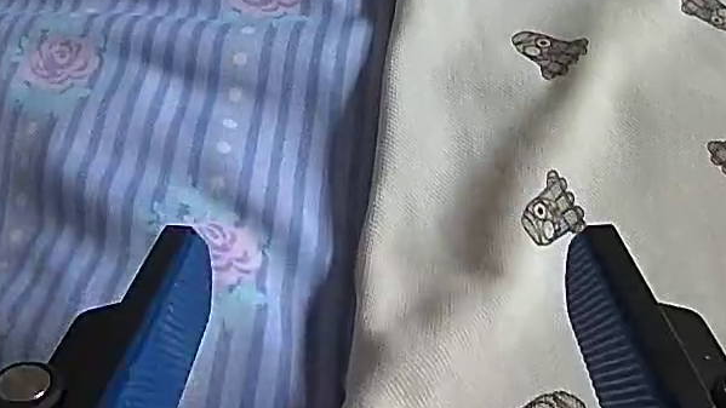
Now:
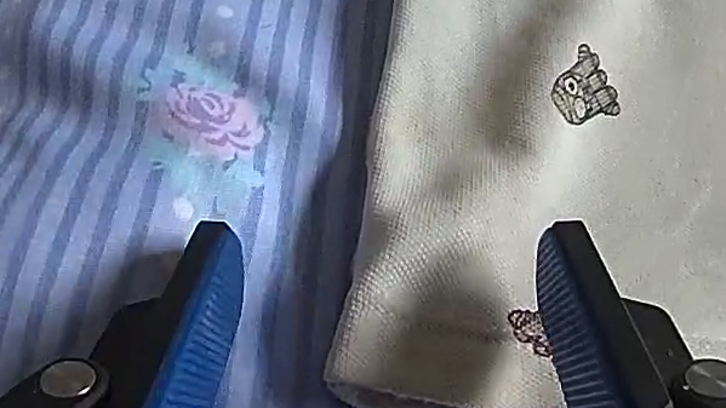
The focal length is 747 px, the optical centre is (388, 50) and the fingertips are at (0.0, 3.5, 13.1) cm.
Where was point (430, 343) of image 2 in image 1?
out of view
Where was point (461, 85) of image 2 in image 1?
[439, 214]
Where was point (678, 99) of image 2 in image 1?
[640, 215]
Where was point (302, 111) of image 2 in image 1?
[296, 240]
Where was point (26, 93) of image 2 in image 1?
[43, 220]
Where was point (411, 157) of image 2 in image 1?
[396, 283]
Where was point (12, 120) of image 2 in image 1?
[32, 245]
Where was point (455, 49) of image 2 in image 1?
[433, 179]
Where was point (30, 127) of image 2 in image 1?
[50, 254]
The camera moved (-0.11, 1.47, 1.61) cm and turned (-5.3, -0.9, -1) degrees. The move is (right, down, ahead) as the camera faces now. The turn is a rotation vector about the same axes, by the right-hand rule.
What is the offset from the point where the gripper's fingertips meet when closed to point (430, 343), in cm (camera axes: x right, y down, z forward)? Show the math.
Same point in image 1: out of view, so can't triangulate
Depth by eye: about 11.7 cm
Right of the camera: about 0.7 cm
Down from the camera: about 4.9 cm
From the fingertips = (right, down, depth) - fingertips = (0.7, 4.9, 11.7) - (0.0, 3.5, 13.1) = (0.7, 1.4, -1.4) cm
Is that point where the fingertips would close? yes
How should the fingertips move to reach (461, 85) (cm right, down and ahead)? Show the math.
Same point in image 1: (439, 214)
Lens distortion: small
Corrected for the turn = (439, 214) rotated by (5.3, 0.9, 1) degrees = (448, 144)
Parallax in y = 144 - 85 = 59 px
Pixels from centre = 144 - 50 = 94 px
Depth = (focal length * move down - pixels from centre * move ahead) / parallax = (747 * 1.47 - 94 * 1.61) / 59 = (1098.09 - 151.34) / 59 = 946.75 / 59 = 16.0 cm
Right of the camera = (x - centre x) * depth / focal length = (461 - 388) * 16.0 / 747 = 1.6 cm
Down from the camera = (y - centre y) * depth / focal length = (85 - 50) * 16.0 / 747 = 0.7 cm
From the fingertips = (right, down, depth) - fingertips = (1.6, 0.7, 16.0) - (0.0, 3.5, 13.1) = (1.6, -2.8, 2.9) cm
Is that point where the fingertips would close? no
